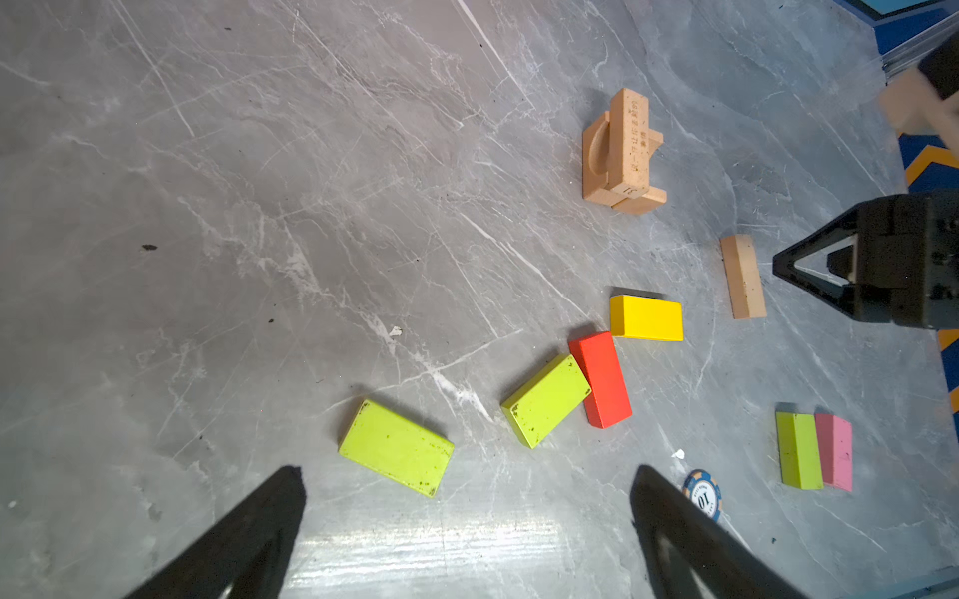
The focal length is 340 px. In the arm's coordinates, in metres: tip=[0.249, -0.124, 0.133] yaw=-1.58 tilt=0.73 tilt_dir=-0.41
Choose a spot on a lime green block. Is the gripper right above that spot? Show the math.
Lime green block: pixel (391, 446)
Where the gripper would land: (401, 425)
Gap right in the image ~ -0.005 m
Gap up in the image ~ -0.010 m
Image right, in the arm's axes = (cos(yaw), sin(yaw)) = (cos(-1.58), sin(-1.58)) = (-0.009, -1.000)
Image up, in the arm's axes = (-sin(yaw), cos(yaw)) = (1.000, -0.009)
Move = gap right * image right + gap up * image up = -0.005 * (-0.009, -1.000) + (-0.010) * (1.000, -0.009) = (-0.010, 0.005) m
Target = tip + move = (0.249, -0.124) + (-0.010, 0.005) = (0.239, -0.119) m
Distance to move = sqrt((-0.010)**2 + 0.005**2) = 0.011 m
Lined up (within 0.02 m)? 0.011 < 0.02, so yes
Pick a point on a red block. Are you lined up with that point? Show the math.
Red block: pixel (594, 350)
Where the gripper would land: (401, 425)
Gap right in the image ~ 0.139 m
Gap up in the image ~ 0.040 m
Image right, in the arm's axes = (cos(yaw), sin(yaw)) = (cos(-1.58), sin(-1.58)) = (-0.009, -1.000)
Image up, in the arm's axes = (-sin(yaw), cos(yaw)) = (1.000, -0.009)
Move = gap right * image right + gap up * image up = 0.139 * (-0.009, -1.000) + 0.040 * (1.000, -0.009) = (0.039, -0.139) m
Target = tip + move = (0.249, -0.124) + (0.039, -0.139) = (0.288, -0.263) m
Distance to move = sqrt(0.039**2 + (-0.139)**2) = 0.144 m
Lined up (within 0.02 m)? 0.144 >= 0.02, so no
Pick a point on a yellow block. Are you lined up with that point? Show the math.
Yellow block: pixel (644, 319)
Where the gripper would land: (401, 425)
Gap right in the image ~ 0.187 m
Gap up in the image ~ 0.064 m
Image right, in the arm's axes = (cos(yaw), sin(yaw)) = (cos(-1.58), sin(-1.58)) = (-0.009, -1.000)
Image up, in the arm's axes = (-sin(yaw), cos(yaw)) = (1.000, -0.009)
Move = gap right * image right + gap up * image up = 0.187 * (-0.009, -1.000) + 0.064 * (1.000, -0.009) = (0.062, -0.188) m
Target = tip + move = (0.249, -0.124) + (0.062, -0.188) = (0.311, -0.312) m
Distance to move = sqrt(0.062**2 + (-0.188)**2) = 0.198 m
Lined up (within 0.02 m)? 0.198 >= 0.02, so no
